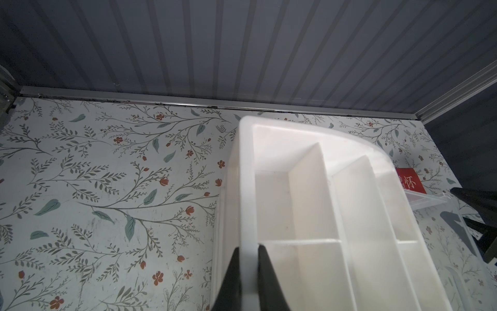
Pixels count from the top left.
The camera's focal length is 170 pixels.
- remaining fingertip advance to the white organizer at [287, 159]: 3.6 inches
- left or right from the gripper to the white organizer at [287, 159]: right
